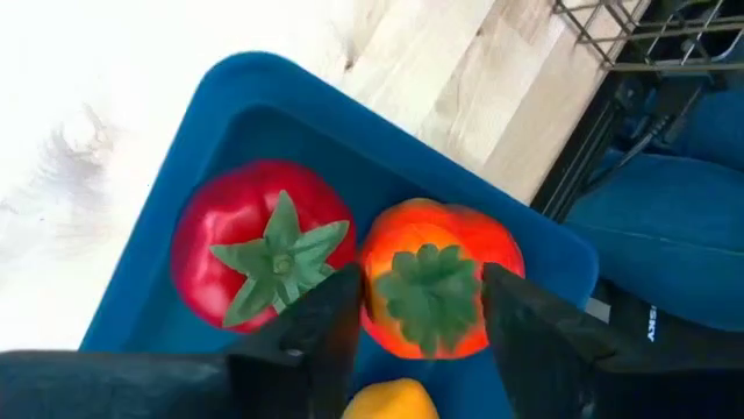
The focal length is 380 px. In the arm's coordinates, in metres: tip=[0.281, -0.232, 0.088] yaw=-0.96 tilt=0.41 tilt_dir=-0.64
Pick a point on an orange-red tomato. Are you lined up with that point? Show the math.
Orange-red tomato: pixel (430, 296)
Spot straight below the gripper: (409, 279)
Gap right in the image ≈ -0.002 m
Gap up in the image ≈ 0.002 m
Image right, in the arm's axes = (cos(yaw), sin(yaw)) = (cos(-0.96), sin(-0.96)) = (0.574, -0.819)
Image up, in the arm's axes = (-sin(yaw), cos(yaw)) = (0.819, 0.574)
Move = gap right * image right + gap up * image up = -0.002 * (0.574, -0.819) + 0.002 * (0.819, 0.574) = (0.000, 0.003) m
Target = tip + move = (0.281, -0.232) + (0.000, 0.003) = (0.281, -0.229) m
Length of the move = sqrt(0.000^2 + 0.003^2) = 0.003 m
Lined up (within 0.02 m)? 0.003 < 0.02, so yes
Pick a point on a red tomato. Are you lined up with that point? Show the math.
Red tomato: pixel (262, 249)
Spot straight below the gripper: (409, 279)
Gap right in the image ≈ -0.038 m
Gap up in the image ≈ 0.006 m
Image right, in the arm's axes = (cos(yaw), sin(yaw)) = (cos(-0.96), sin(-0.96)) = (0.574, -0.819)
Image up, in the arm's axes = (-sin(yaw), cos(yaw)) = (0.819, 0.574)
Move = gap right * image right + gap up * image up = -0.038 * (0.574, -0.819) + 0.006 * (0.819, 0.574) = (-0.017, 0.035) m
Target = tip + move = (0.281, -0.232) + (-0.017, 0.035) = (0.264, -0.197) m
Length of the move = sqrt((-0.017)^2 + 0.035^2) = 0.039 m
Lined up (within 0.02 m)? 0.039 >= 0.02, so no
